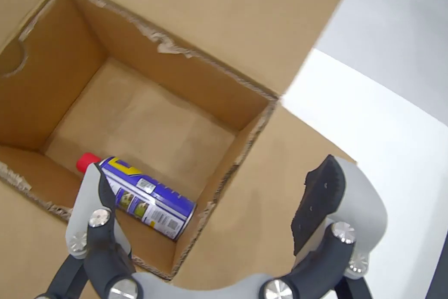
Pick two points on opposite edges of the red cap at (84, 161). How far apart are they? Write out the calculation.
Real size ≈ 3.3 cm
Opposite edges: (76, 168), (94, 155)
Size in pixels = √((94 − 76)² + (168 − 155)²) = 22 px
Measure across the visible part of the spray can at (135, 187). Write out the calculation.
Real size ≈ 6.0 cm
Opposite edges: (122, 210), (143, 174)
Size in pixels = √((143 − 122)² + (210 − 174)²) = 42 px
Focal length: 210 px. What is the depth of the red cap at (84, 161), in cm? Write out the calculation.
Depth = focal length × real size ÷ size in pixels = 210 × 3.3 ÷ 22 = 31.5 cm
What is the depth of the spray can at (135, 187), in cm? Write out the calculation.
Depth = focal length × real size ÷ size in pixels = 210 × 6.0 ÷ 42 = 30.0 cm
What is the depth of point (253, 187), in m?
0.227
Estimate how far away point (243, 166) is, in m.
0.228
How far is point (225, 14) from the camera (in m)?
0.221
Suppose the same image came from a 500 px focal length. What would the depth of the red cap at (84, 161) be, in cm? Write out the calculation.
Depth = focal length × real size ÷ size in pixels = 500 × 3.3 ÷ 22 = 75.0 cm
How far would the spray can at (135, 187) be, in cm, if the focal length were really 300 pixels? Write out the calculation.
Depth = focal length × real size ÷ size in pixels = 300 × 6.0 ÷ 42 = 42.9 cm
